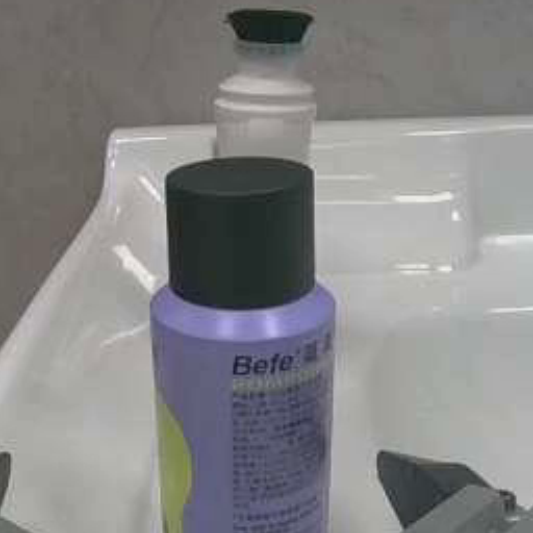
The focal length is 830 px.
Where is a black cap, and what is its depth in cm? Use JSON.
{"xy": [255, 26], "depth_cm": 30.5}
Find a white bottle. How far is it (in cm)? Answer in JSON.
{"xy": [267, 103], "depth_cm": 30.7}
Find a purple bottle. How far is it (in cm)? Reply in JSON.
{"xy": [244, 317], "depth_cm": 17.8}
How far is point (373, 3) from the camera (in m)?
0.48
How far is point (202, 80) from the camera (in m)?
0.51
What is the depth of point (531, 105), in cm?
49.6
